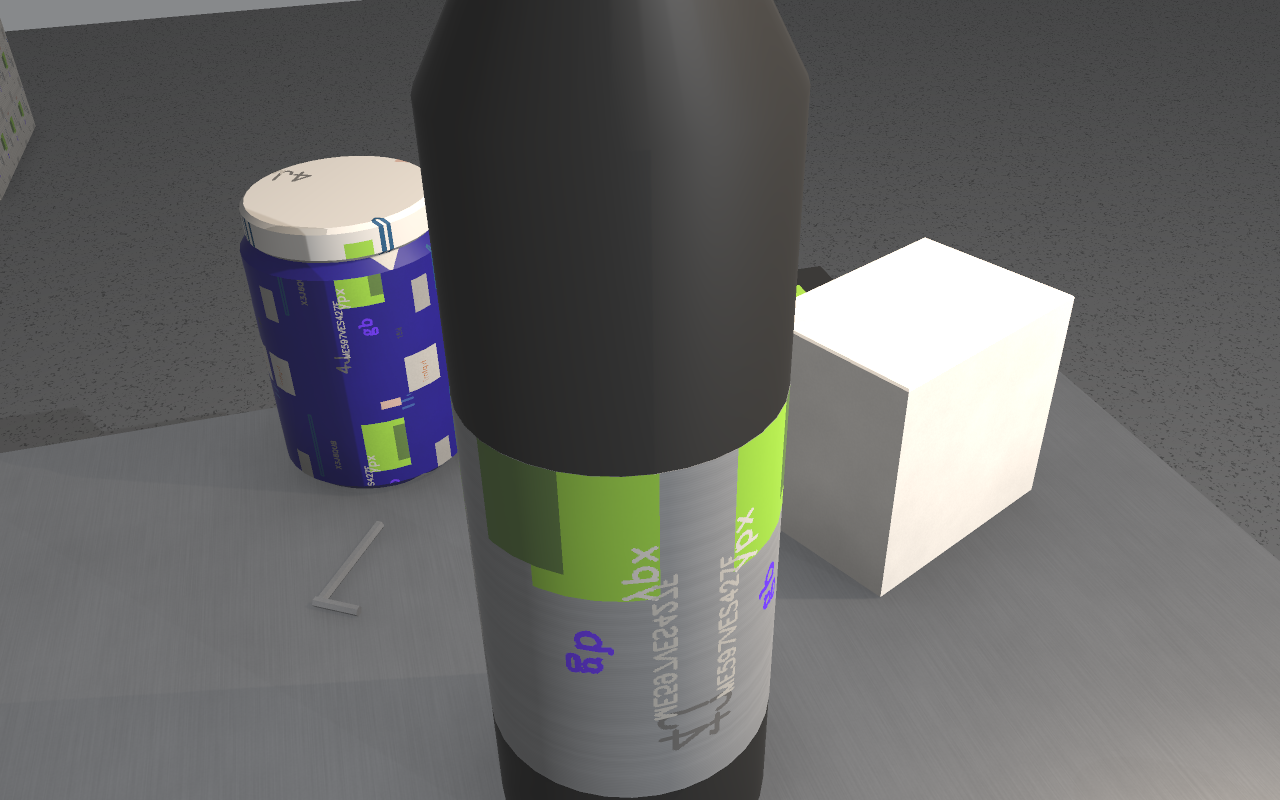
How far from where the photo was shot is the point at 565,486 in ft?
0.84

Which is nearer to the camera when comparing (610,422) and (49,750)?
(610,422)

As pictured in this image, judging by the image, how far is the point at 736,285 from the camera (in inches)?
9.32

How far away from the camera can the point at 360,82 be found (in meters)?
3.58

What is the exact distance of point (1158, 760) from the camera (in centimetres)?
37.3

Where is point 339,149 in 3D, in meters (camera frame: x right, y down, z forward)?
(-0.834, -0.695, 3.090)

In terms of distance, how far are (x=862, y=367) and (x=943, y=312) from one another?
0.05 metres

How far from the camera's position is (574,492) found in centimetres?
25.8

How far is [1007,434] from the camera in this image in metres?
0.45

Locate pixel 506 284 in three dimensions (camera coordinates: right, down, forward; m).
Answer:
(-0.028, -0.024, 0.233)

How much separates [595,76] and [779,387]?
0.304 ft

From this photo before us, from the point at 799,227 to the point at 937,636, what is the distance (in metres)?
0.22

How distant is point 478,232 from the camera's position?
231 millimetres

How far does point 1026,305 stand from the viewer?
1.423 ft

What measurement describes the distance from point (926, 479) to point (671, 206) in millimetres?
238

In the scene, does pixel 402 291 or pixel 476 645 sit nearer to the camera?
pixel 476 645

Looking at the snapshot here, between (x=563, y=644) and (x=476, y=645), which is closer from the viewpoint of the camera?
(x=563, y=644)

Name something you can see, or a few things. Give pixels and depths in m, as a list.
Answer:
- jar (350,318): 0.449 m
- box (915,406): 0.393 m
